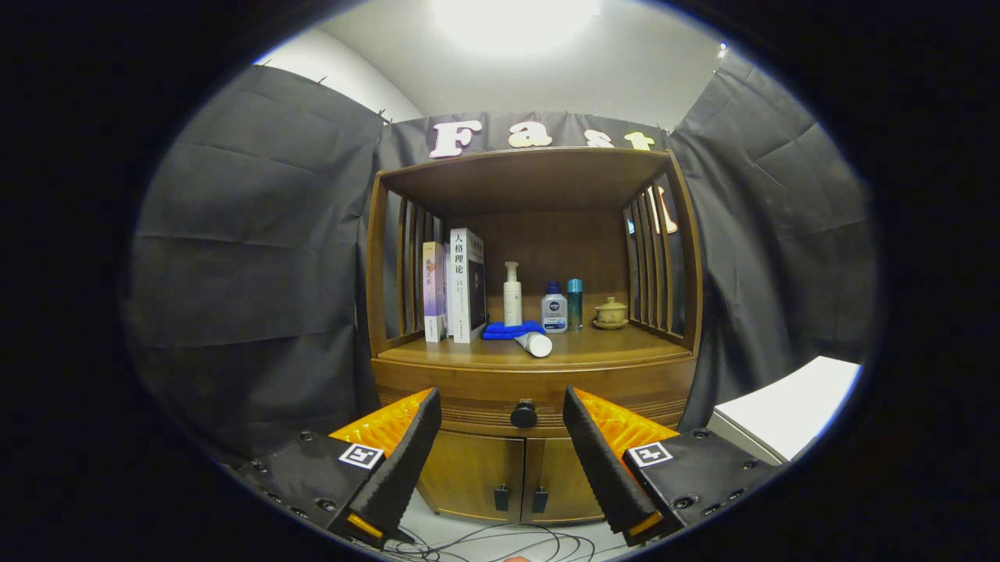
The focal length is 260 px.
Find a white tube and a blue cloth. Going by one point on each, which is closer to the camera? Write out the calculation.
White tube: at (536, 344), depth ≈ 38.5 cm
Blue cloth: at (498, 332), depth ≈ 53.9 cm
Compare the depths: 38.5 < 53.9
Answer: white tube
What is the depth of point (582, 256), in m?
0.682
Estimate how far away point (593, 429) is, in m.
0.094
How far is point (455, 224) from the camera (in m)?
0.737
